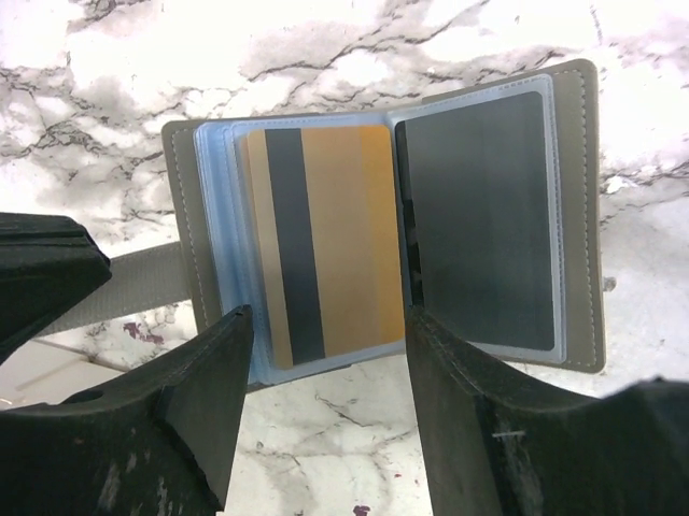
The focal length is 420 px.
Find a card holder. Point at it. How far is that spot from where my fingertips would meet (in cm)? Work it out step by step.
Where the fingertips would meet: pixel (331, 316), depth ≈ 14.9 cm
Card holder: pixel (450, 182), depth ≈ 15.2 cm
Forward = object depth - fingertip depth = 15.2 - 14.9 = 0.3 cm
Right of the fingertips ≈ 4.3 cm
Down from the fingertips ≈ -4.8 cm
Straight-line distance = √(forward² + right² + down²) = √(0.3² + 4.3² + (-4.8)²) = 6.5 cm
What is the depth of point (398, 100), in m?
0.168
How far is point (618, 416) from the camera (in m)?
0.037
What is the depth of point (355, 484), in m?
0.206
